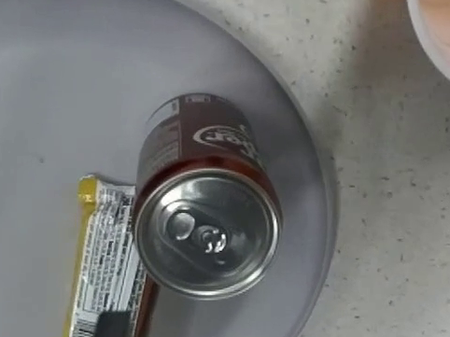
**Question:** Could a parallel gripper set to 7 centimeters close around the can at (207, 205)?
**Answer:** yes

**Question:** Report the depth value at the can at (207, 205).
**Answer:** From where the picture was taken, the can at (207, 205) is about 0.243 meters away.

